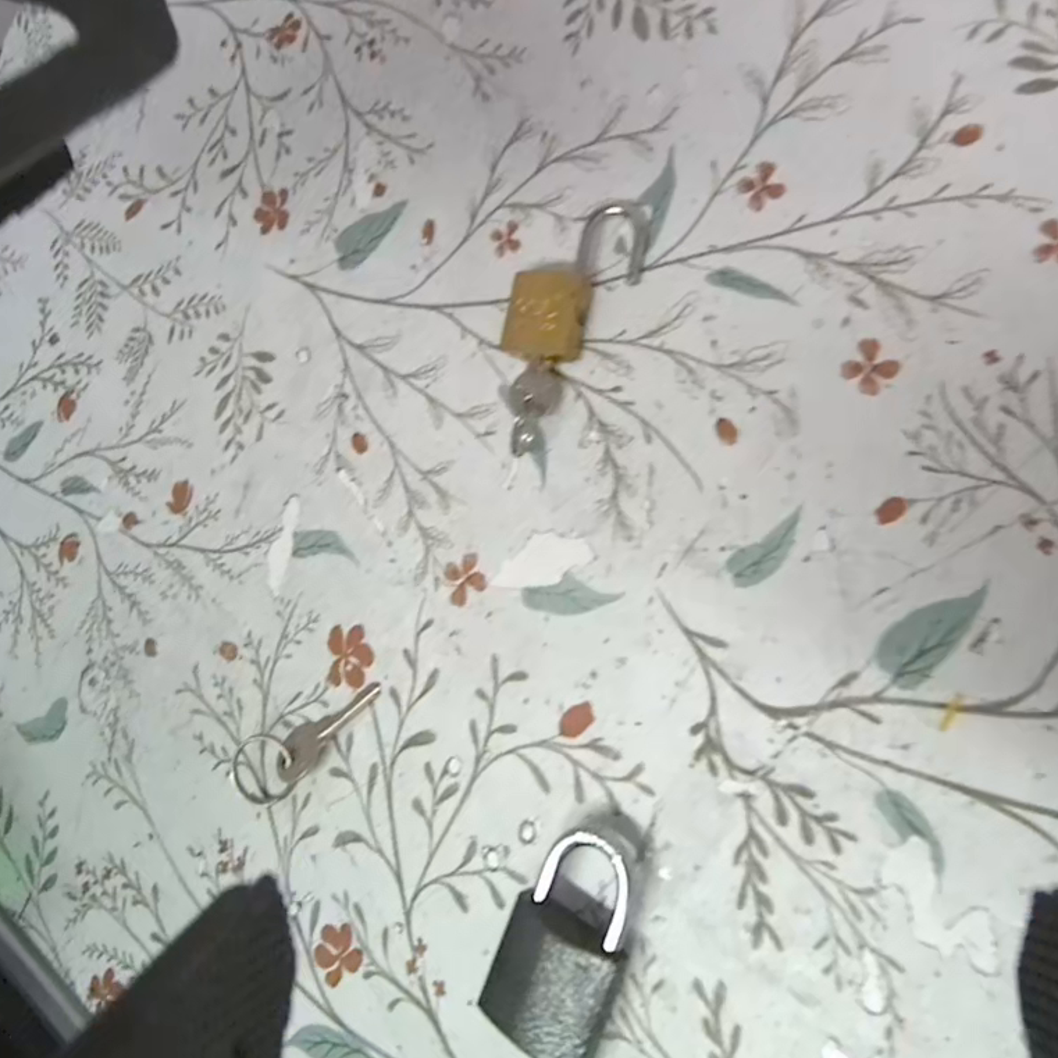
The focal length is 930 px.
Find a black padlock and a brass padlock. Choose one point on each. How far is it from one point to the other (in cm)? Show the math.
Black padlock: pixel (552, 980), depth ≈ 22.9 cm
Brass padlock: pixel (552, 291), depth ≈ 28.1 cm
Offset across the image ≈ 16.5 cm
Depth offset = 28.1 − 22.9 = 5.2 cm
Distance = √(offset across the image² + depth offset²) = √(16.5² + 5.2²) = 17.3 cm
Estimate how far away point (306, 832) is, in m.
0.281
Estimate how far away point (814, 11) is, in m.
0.280
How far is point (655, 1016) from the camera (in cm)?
22.8
